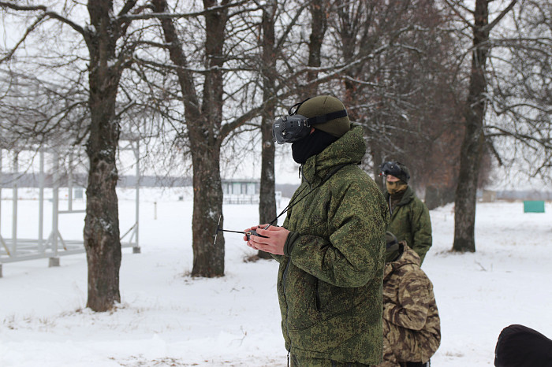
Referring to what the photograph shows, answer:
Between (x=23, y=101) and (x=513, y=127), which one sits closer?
(x=23, y=101)

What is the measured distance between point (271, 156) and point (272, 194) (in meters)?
1.16

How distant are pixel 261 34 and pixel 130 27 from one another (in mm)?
3740

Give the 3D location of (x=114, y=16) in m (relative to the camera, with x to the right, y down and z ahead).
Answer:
(-2.60, -2.70, 7.35)

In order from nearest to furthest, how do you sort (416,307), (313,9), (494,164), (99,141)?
1. (416,307)
2. (99,141)
3. (313,9)
4. (494,164)

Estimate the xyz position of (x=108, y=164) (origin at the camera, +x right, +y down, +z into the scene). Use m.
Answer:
(-2.73, -0.30, 7.44)

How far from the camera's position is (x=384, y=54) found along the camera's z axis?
13.3 m

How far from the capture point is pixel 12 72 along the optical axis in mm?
7332

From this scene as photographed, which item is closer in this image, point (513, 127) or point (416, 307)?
point (416, 307)

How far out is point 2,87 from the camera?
9.19m

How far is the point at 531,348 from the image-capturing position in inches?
50.6

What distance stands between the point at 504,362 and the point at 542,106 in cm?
1322

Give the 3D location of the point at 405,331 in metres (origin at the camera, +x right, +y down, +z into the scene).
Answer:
(0.82, 0.94, 2.89)

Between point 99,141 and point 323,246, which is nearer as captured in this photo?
point 323,246

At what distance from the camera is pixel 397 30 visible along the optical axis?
1109 centimetres

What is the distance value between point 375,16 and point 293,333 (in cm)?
1273

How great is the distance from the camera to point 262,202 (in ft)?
44.6

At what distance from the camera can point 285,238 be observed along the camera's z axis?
181 centimetres

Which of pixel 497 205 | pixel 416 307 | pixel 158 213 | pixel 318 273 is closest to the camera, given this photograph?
pixel 318 273

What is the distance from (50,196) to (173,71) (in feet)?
134

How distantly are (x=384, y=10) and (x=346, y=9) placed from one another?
2309 millimetres

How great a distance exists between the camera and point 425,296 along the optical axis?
2887mm

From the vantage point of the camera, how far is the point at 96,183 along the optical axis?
7.37 m
